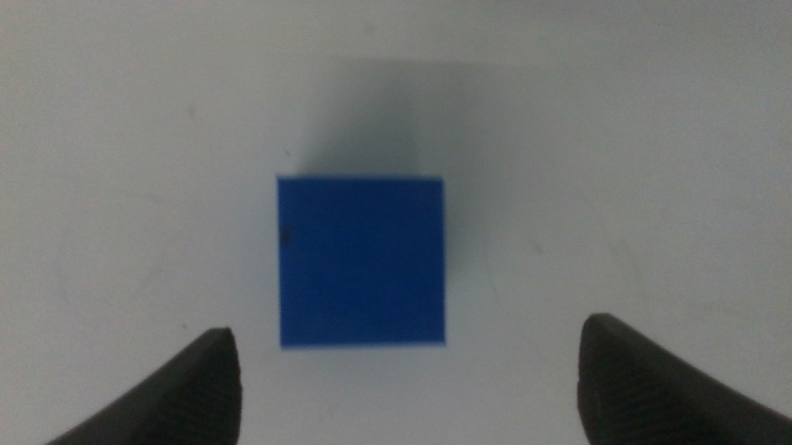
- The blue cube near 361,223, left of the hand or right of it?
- Pretty sure it's left.
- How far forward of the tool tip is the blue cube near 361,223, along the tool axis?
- 5.5 cm from the fingertips.
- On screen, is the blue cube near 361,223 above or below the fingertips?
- The blue cube near 361,223 appears above the fingertips in the shot.
